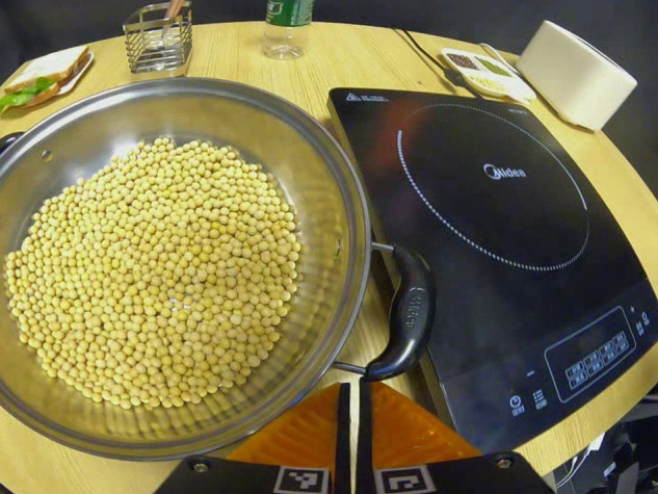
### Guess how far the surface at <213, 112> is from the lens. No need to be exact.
The surface at <213, 112> appears at a camera distance of 9 in.

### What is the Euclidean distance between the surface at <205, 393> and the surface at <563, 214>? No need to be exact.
From the surface at <205, 393> to the surface at <563, 214> it is 12 in.

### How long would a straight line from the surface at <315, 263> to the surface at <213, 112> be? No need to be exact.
The segment joining the surface at <315, 263> and the surface at <213, 112> has a length of 6 in.

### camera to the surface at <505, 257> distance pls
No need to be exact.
The camera is separated from the surface at <505, 257> by 8 in.

